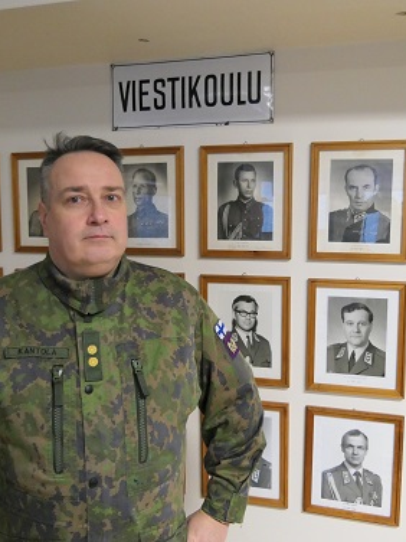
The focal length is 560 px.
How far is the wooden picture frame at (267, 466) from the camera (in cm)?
176.4
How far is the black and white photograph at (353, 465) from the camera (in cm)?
167.3
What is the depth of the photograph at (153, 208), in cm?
177.9
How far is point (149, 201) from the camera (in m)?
1.77
